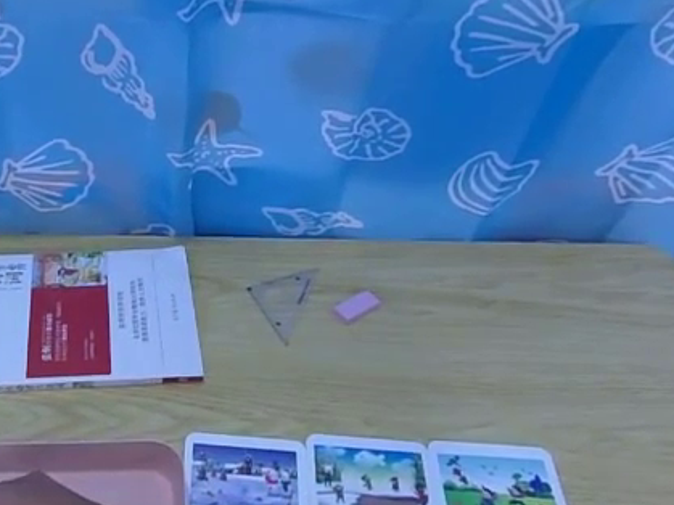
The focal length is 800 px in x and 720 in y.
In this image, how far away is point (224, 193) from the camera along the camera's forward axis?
2.655 ft

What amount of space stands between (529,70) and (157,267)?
39.0cm

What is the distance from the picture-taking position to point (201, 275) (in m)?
0.796

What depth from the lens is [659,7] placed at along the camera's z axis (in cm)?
72.8

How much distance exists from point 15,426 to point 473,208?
504 millimetres

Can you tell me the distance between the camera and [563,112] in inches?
31.55

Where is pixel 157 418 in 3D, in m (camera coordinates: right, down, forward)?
(-0.152, 0.158, 0.677)

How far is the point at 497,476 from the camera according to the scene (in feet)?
2.312

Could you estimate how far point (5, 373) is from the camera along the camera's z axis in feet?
2.190

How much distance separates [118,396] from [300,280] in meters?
0.233

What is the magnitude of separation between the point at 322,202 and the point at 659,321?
0.339m

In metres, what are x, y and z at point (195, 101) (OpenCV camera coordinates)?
(-0.126, -0.152, 0.714)

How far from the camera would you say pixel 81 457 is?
0.629m

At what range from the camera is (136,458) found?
0.640 m

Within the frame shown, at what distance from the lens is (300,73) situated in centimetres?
70.2

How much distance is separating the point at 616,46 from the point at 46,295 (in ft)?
1.843

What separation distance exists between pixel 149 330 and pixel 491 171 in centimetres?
37.0

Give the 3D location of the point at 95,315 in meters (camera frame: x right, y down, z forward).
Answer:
(-0.224, 0.067, 0.726)
